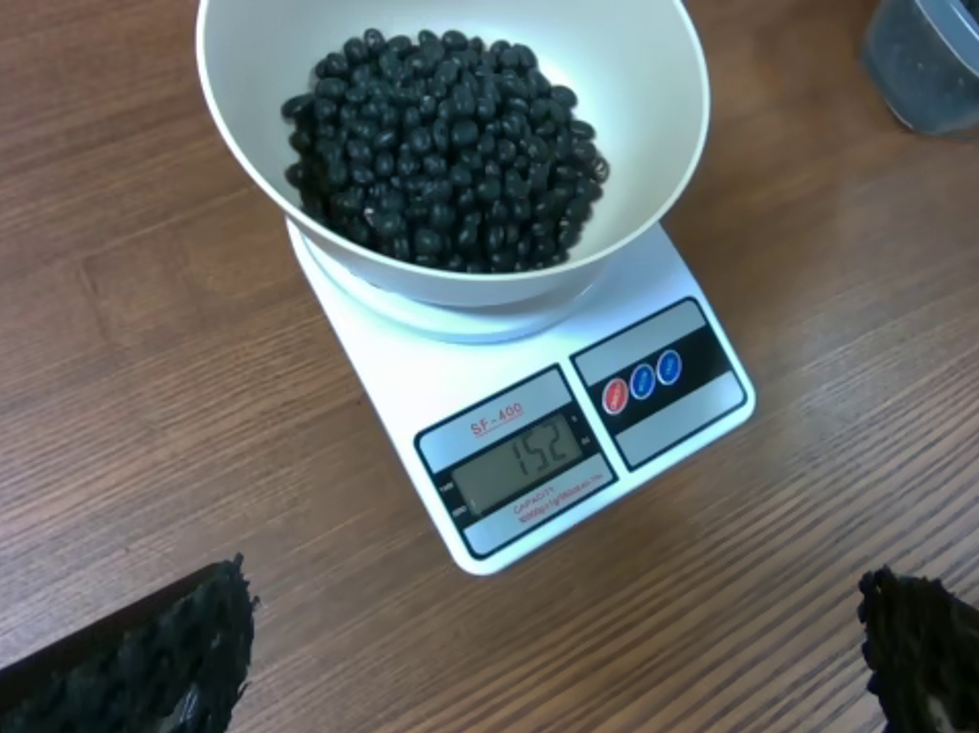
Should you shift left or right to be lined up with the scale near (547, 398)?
left
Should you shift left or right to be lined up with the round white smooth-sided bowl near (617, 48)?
right
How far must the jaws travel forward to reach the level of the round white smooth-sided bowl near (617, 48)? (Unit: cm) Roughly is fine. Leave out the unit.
24
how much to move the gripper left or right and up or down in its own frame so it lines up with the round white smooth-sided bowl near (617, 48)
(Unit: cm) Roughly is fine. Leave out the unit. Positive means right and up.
[2, 7]
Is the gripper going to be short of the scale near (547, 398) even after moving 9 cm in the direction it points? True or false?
true
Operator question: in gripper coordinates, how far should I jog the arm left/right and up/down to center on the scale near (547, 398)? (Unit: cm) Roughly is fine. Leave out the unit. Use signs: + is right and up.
[-1, -6]
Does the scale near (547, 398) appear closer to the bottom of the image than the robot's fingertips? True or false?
false
